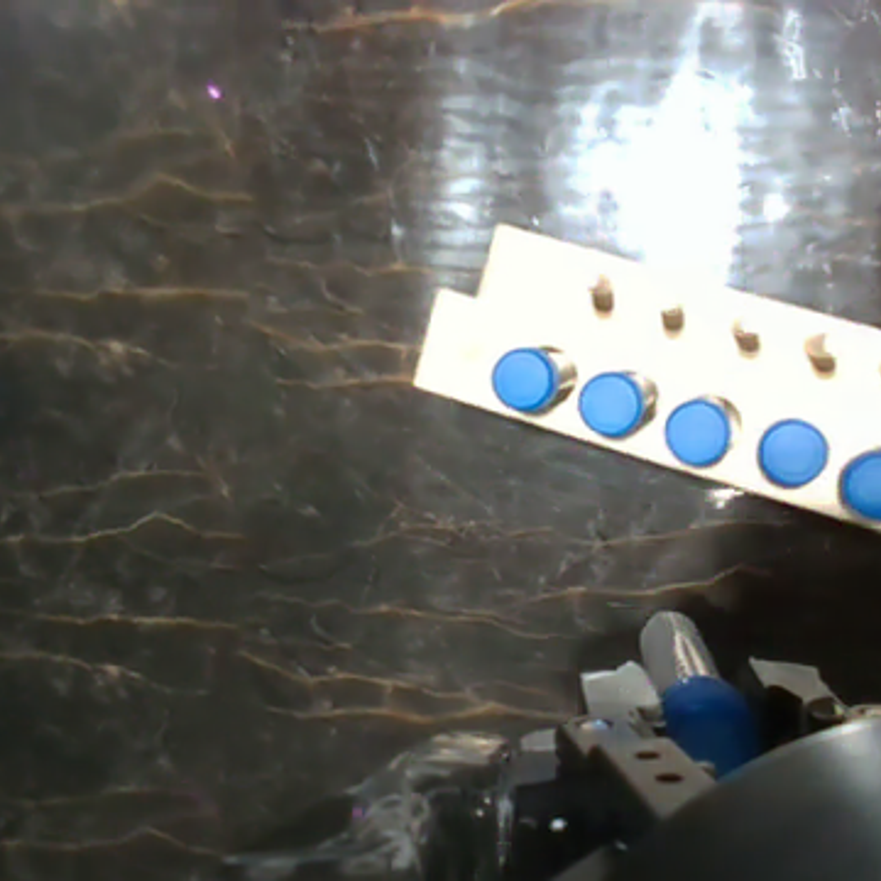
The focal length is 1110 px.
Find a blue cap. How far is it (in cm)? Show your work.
Pixel: (791, 453)
Edge pixels: (768, 477), (816, 428)
Span in pixels = √((816 - 768)² + (477 - 428)²) = 69 px
True span ≈ 2.1 cm
Depth = focal length · true span / span in pixels = 1110 · 2.1 / 69 = 33.8 cm
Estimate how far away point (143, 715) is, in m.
0.511
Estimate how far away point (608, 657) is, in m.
0.471
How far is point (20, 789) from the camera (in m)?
0.526
